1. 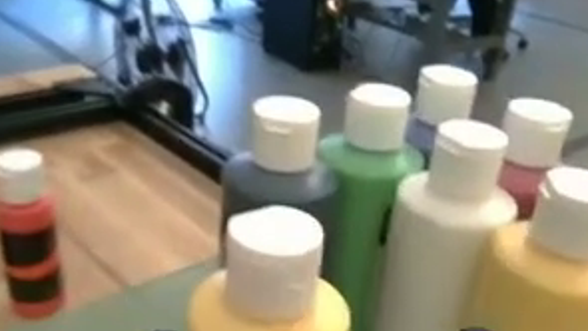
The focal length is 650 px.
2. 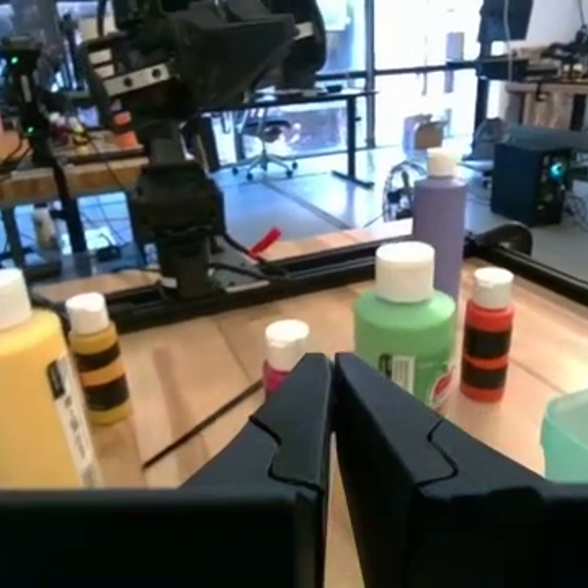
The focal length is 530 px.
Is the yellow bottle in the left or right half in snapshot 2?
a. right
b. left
b.
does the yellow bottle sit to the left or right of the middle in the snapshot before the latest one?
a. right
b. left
a.
